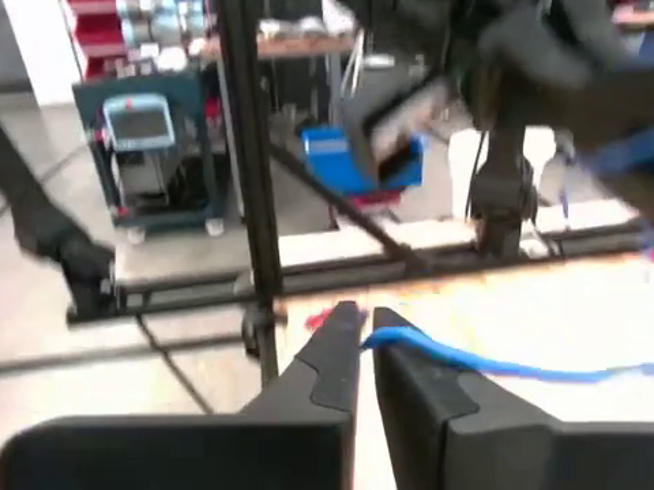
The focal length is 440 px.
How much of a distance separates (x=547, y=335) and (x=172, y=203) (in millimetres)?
2300

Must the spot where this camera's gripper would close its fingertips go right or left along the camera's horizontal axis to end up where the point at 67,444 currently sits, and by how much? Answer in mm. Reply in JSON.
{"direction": "left", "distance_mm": 31}

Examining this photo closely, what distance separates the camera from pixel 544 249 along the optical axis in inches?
26.48

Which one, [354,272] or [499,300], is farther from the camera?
[354,272]

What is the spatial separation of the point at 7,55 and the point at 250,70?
593.9cm

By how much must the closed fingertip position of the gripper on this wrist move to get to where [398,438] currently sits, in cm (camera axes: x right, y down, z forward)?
(0.3, 1.6, -3.0)

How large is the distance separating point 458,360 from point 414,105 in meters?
0.147

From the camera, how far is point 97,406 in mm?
1432

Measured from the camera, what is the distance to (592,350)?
1.665 ft

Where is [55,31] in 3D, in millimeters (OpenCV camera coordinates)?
(-2939, -2304, 4713)

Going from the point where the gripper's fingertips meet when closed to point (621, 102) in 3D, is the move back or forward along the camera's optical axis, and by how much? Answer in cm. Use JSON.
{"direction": "forward", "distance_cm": 4.1}

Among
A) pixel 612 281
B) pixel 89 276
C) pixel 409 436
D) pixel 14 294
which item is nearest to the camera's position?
pixel 409 436

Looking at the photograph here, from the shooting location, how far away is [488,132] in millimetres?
212

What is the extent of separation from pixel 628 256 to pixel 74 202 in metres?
3.226

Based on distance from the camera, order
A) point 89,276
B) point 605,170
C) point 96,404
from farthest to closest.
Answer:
point 96,404, point 89,276, point 605,170

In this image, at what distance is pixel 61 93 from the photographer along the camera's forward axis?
506.5 centimetres

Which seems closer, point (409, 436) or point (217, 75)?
point (409, 436)

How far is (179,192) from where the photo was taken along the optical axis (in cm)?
254.4

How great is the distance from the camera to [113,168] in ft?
7.562

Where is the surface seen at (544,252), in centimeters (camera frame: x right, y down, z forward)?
(33.0, 1.1, 66.8)

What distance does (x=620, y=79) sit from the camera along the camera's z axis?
0.492 ft

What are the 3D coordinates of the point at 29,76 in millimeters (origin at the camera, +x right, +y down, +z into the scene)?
(-3387, -1913, 4956)

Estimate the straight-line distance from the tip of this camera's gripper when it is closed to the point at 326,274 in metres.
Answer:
0.551

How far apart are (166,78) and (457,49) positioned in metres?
2.145

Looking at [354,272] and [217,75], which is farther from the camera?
[217,75]

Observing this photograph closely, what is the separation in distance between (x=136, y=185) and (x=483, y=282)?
7.173 ft

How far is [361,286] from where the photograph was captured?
25.36 inches
